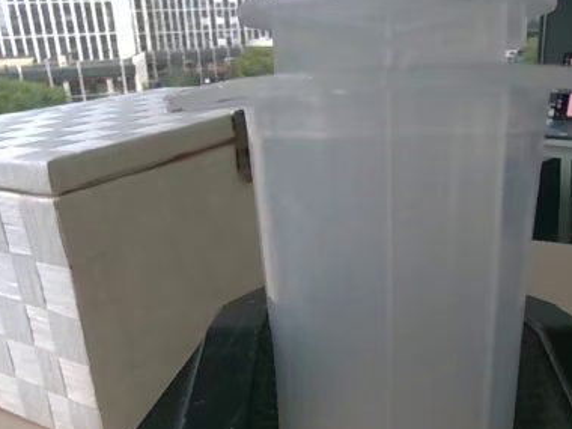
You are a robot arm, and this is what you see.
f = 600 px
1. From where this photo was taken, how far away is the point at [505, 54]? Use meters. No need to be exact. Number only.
0.07
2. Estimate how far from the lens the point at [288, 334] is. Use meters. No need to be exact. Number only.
0.08
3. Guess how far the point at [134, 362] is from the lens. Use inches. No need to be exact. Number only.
14
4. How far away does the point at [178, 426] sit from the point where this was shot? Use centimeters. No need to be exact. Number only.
6
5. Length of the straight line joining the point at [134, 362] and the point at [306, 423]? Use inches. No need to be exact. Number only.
12
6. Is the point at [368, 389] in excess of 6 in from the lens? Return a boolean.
false
